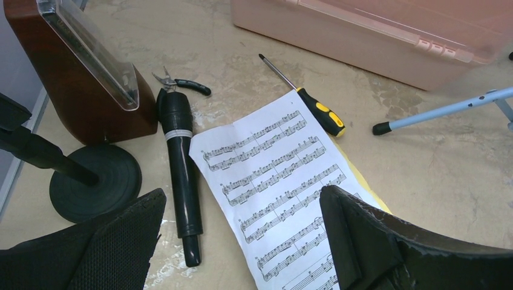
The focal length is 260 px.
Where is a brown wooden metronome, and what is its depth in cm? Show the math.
Location: (97, 87)
Edges: (43, 85), (114, 47)
Size in the image = √((114 − 43)² + (85 − 47)²) = 81 px
Physical size ≈ 8.6 cm
Depth = focal length × physical size / size in the image = 260 × 8.6 / 81 = 27.6 cm
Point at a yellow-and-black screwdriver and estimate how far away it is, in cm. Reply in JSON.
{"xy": [332, 124], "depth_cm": 39.8}
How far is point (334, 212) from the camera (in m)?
0.124
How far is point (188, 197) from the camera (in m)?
0.329
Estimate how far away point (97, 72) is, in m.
0.267
